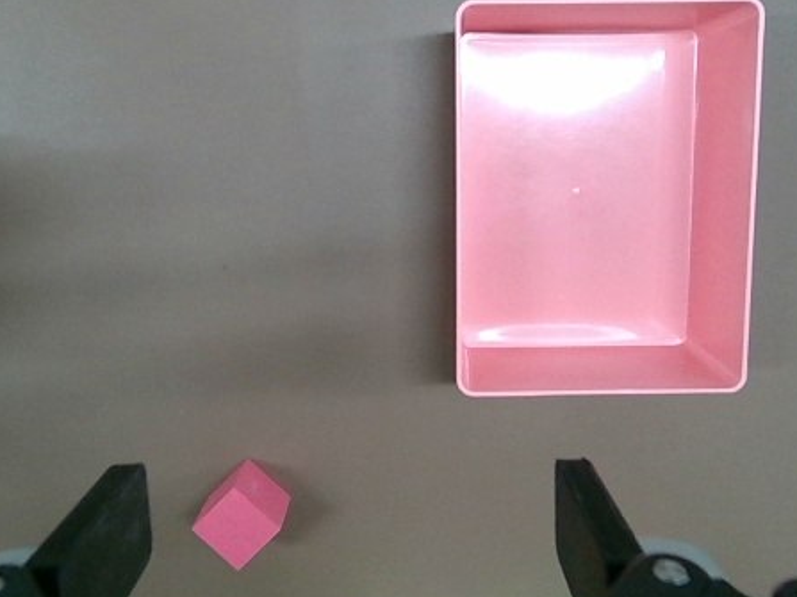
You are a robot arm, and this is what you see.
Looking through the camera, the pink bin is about sixty-four centimetres away.
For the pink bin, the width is twenty-five centimetres.
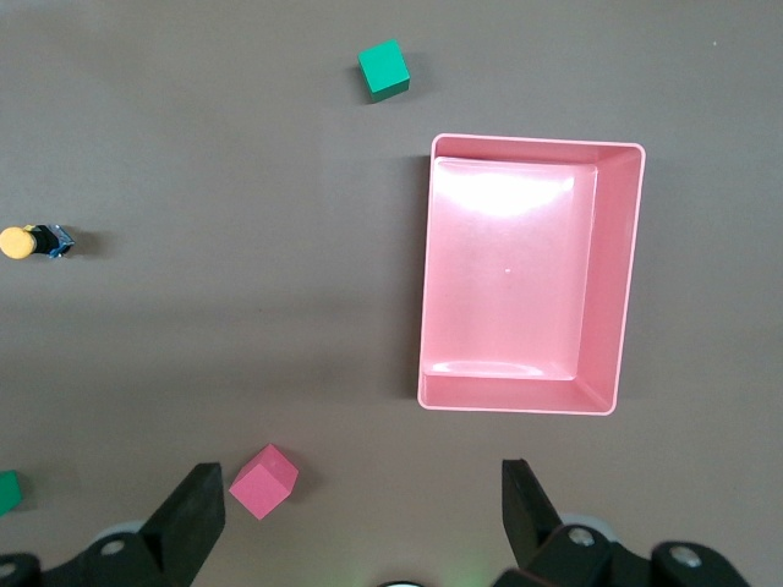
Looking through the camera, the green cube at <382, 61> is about fifty-six centimetres away.
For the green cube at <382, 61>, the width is five centimetres.
